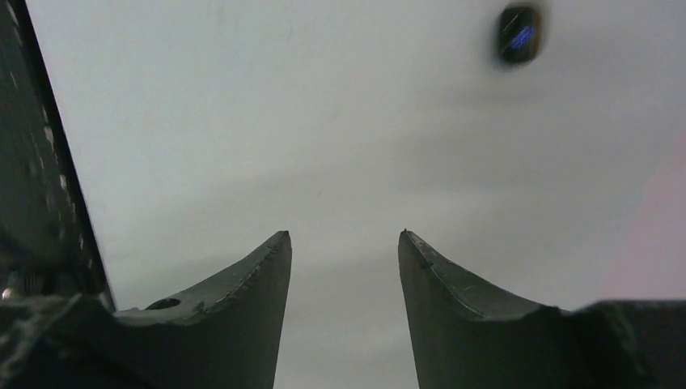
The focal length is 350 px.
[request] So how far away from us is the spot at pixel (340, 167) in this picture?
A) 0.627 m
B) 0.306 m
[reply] B) 0.306 m
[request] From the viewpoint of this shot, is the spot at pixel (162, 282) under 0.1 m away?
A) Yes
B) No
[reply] B) No
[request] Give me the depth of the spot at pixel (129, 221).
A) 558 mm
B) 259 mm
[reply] B) 259 mm
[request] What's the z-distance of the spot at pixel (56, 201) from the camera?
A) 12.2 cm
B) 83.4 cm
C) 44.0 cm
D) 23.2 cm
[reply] D) 23.2 cm
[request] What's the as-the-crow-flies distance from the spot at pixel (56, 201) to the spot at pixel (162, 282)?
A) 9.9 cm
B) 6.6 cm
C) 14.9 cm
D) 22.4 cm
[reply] A) 9.9 cm
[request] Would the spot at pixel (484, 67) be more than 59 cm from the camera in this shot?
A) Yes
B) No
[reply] B) No
